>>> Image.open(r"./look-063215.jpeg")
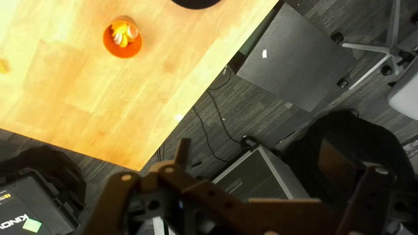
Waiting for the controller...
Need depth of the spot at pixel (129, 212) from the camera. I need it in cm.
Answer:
9.9
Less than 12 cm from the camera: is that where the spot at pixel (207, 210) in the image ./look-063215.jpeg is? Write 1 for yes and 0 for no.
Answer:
1
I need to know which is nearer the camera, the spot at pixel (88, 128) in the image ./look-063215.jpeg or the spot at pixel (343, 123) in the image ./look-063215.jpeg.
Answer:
spot at pixel (88, 128) in the image ./look-063215.jpeg
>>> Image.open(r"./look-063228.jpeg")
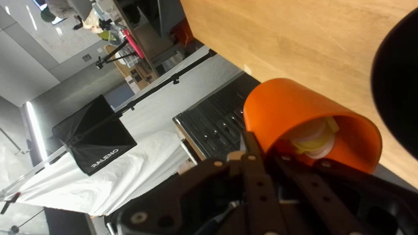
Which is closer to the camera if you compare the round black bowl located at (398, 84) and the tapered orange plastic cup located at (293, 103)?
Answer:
tapered orange plastic cup
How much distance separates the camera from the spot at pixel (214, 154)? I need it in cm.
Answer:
148.9
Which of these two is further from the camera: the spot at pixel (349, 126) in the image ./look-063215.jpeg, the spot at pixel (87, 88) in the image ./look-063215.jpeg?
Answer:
spot at pixel (349, 126) in the image ./look-063215.jpeg
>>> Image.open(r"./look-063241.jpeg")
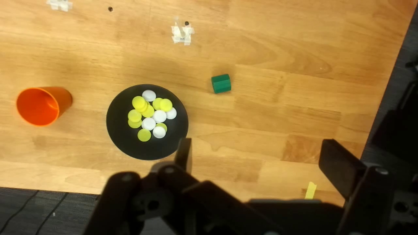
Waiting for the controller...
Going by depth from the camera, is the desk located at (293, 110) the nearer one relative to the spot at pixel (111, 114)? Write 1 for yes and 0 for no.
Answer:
0
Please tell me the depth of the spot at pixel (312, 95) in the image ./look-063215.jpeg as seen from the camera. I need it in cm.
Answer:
116.7
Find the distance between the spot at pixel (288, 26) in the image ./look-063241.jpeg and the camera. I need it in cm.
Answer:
53.9
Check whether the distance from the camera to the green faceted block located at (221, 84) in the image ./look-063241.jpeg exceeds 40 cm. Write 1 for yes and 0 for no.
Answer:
1
